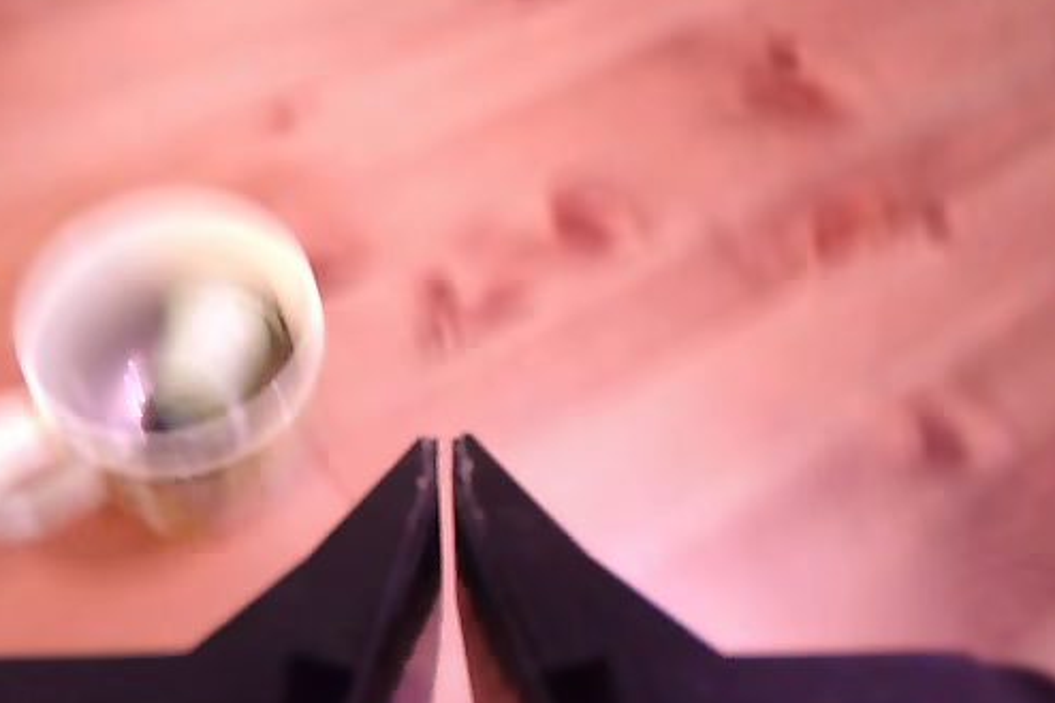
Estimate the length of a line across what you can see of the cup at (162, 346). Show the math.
Physical size ~ 13.5 cm
Edges: (82, 515), (234, 197)
Size in the image = sqrt((234 - 82)**2 + (515 - 197)**2) = 352 px
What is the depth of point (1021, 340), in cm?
37.1
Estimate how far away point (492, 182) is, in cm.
40.1
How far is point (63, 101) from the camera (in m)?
0.415
